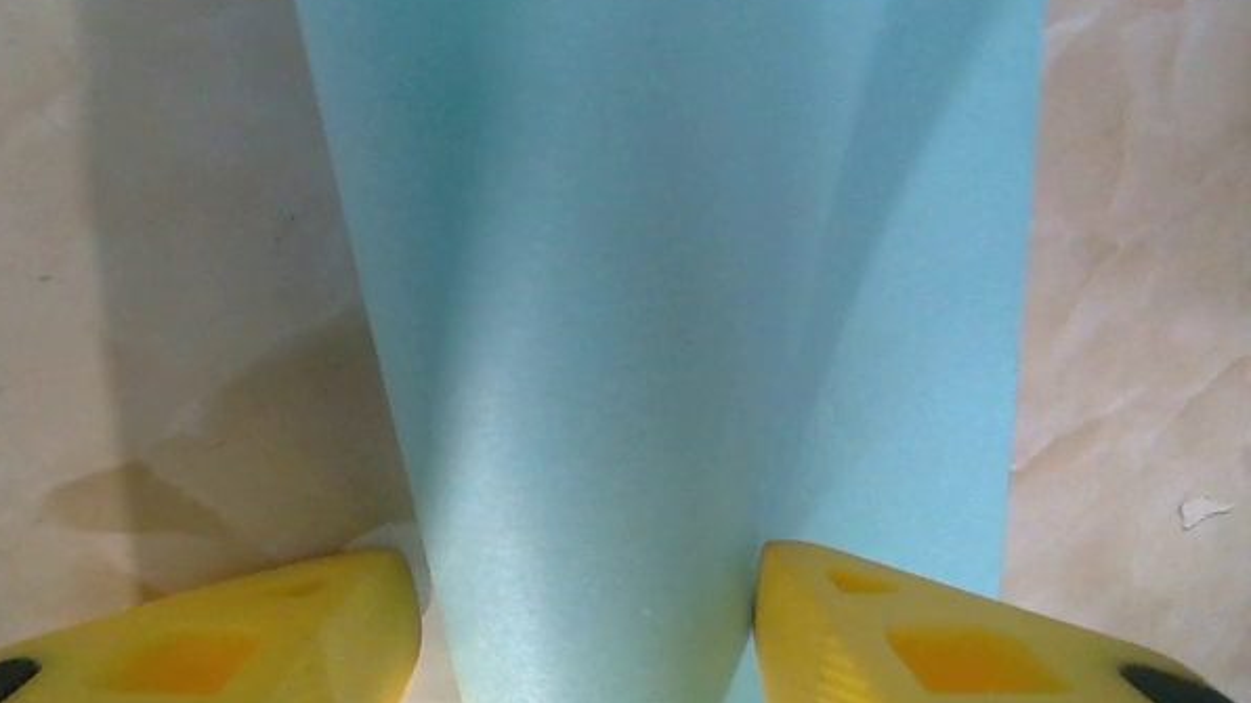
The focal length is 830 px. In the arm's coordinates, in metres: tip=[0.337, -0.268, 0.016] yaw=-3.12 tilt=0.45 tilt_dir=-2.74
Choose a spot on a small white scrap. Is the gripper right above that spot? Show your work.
Small white scrap: at (1197, 510)
Where the gripper would land: (565, 569)
Gap right in the picture ~ 0.127 m
Gap up in the picture ~ -0.025 m, ignoring height (the point only appears above the landing spot because of the viewpoint)
Picture right, in the arm's axes = (cos(yaw), sin(yaw)) = (cos(-3.12), sin(-3.12)) = (-1.000, -0.022)
Picture up, in the arm's axes = (-sin(yaw), cos(yaw)) = (0.022, -1.000)
Move = gap right * picture right + gap up * picture up = 0.127 * (-1.000, -0.022) + (-0.025) * (0.022, -1.000) = (-0.128, 0.022) m
Goal = tip + move = (0.337, -0.268) + (-0.128, 0.022) = (0.209, -0.246) m
Distance to move = sqrt((-0.128)**2 + 0.022**2) = 0.130 m
Lined up (within 0.02 m)? 0.130 >= 0.02, so no
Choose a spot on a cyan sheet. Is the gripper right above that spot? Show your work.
Cyan sheet: at (674, 40)
Where the gripper would land: (565, 569)
Gap right in the picture ~ 0.011 m
Gap up in the picture ~ 0.059 m
Picture right, in the arm's axes = (cos(yaw), sin(yaw)) = (cos(-3.12), sin(-3.12)) = (-1.000, -0.022)
Picture up, in the arm's axes = (-sin(yaw), cos(yaw)) = (0.022, -1.000)
Move = gap right * picture right + gap up * picture up = 0.011 * (-1.000, -0.022) + 0.059 * (0.022, -1.000) = (-0.010, -0.059) m
Goal = tip + move = (0.337, -0.268) + (-0.010, -0.059) = (0.327, -0.327) m
Distance to move = sqrt((-0.010)**2 + (-0.059)**2) = 0.060 m
Lined up (within 0.02 m)? 0.060 >= 0.02, so no
